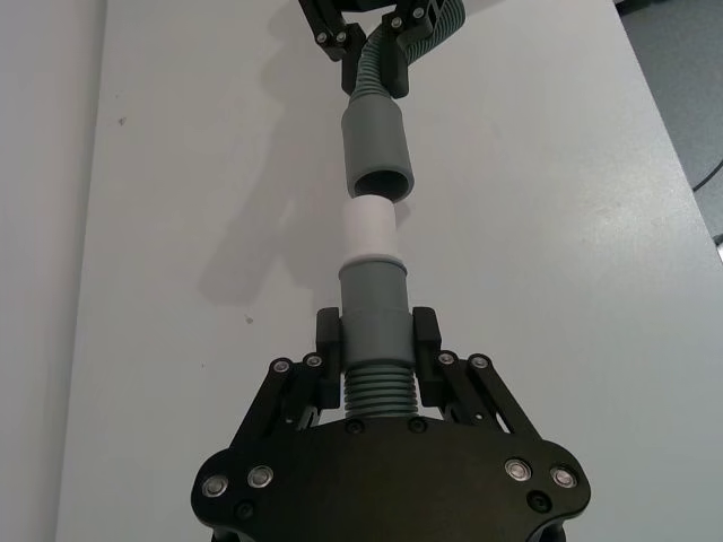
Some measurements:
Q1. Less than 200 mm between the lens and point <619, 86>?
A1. No.

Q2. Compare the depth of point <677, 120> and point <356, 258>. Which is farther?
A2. Point <677, 120>.

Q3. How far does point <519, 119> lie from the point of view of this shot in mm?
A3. Approx. 341 mm.

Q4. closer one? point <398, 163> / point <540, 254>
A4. Point <398, 163>.

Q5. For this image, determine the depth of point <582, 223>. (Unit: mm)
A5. Approx. 303 mm.

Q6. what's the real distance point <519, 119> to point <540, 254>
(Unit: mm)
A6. Approx. 113 mm.

